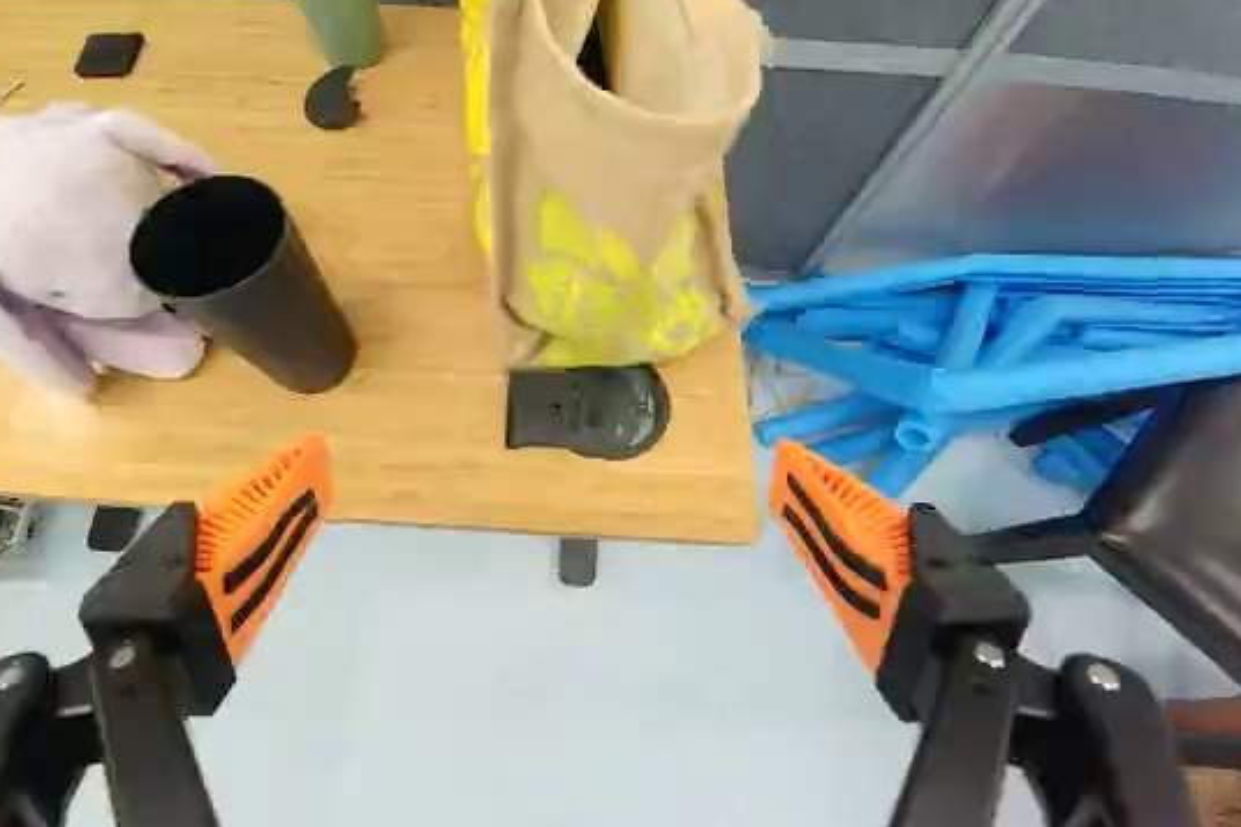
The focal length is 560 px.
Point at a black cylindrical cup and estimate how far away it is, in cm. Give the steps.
Location: (216, 249)
Edges: (160, 201), (356, 349)
Span in the image = sqrt((356 - 160)^2 + (349 - 201)^2) = 246 px
Actual span: about 16.5 cm
Distance from the camera = focal length * actual span / span in the image = 560 * 16.5 / 246 = 37.6 cm
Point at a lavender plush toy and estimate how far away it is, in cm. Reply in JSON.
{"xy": [15, 232], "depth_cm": 32.1}
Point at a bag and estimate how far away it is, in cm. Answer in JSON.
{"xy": [603, 225], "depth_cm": 26.0}
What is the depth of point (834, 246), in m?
1.095
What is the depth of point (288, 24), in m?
0.657
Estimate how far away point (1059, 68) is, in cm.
73.4
